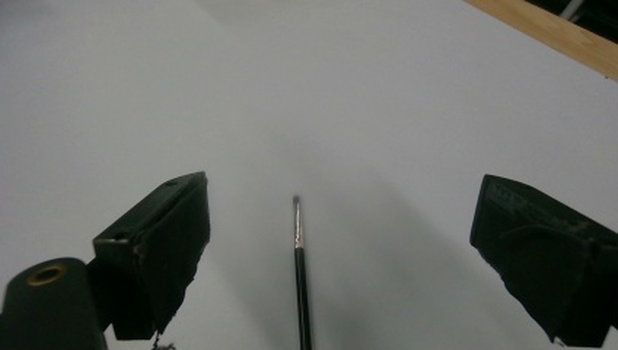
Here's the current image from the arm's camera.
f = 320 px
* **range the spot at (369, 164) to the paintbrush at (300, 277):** 0.093 metres
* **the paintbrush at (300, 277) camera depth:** 0.183 metres
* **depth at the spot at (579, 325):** 0.064 metres
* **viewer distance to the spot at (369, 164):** 0.226 metres
